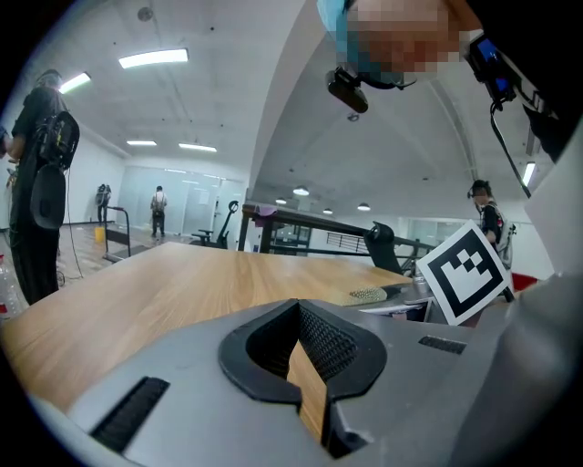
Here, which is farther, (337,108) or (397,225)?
(397,225)

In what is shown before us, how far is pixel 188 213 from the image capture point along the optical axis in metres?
4.06

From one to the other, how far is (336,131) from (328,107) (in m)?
0.67

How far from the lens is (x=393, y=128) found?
207.3 cm

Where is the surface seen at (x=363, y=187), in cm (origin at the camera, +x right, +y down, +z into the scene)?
(261.5, -173.5, 477.6)

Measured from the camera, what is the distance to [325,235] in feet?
22.77

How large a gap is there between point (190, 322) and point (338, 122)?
3.52 metres

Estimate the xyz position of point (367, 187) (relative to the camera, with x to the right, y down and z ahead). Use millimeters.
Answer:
(2758, -1717, 4682)

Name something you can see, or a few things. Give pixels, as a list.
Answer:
- tabletop (163,283)

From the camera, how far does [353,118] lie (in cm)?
181.2

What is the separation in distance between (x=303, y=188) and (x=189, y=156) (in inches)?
171.43

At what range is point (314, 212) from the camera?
22.740 ft

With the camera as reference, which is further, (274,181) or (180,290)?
(274,181)

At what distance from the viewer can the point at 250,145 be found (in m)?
4.01

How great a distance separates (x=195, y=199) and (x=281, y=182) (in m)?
3.39

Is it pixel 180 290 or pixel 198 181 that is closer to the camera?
pixel 180 290

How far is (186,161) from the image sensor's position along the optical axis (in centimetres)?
385.2

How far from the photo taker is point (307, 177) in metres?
4.92
